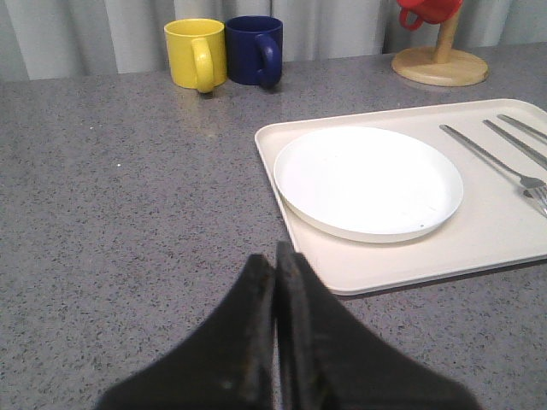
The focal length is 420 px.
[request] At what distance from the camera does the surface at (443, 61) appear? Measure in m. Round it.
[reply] Roughly 0.68 m.
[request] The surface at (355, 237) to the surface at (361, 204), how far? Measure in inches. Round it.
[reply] Around 2 in.
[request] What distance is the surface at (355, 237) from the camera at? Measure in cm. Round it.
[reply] Maybe 36 cm.
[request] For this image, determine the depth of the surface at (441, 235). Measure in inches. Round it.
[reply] The depth is 15 in.
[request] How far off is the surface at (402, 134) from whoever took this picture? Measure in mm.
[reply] Roughly 477 mm from the viewpoint.
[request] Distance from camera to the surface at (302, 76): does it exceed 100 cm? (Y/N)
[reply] N
